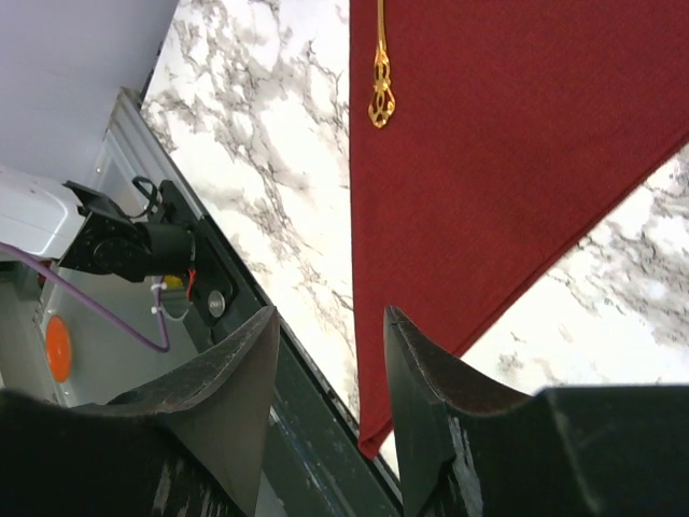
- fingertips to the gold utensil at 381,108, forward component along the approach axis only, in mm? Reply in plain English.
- Roughly 232 mm ahead of the tips.
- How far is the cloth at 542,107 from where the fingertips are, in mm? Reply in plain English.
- About 212 mm from the cloth at 542,107.
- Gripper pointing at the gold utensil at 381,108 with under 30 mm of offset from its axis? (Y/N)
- N.
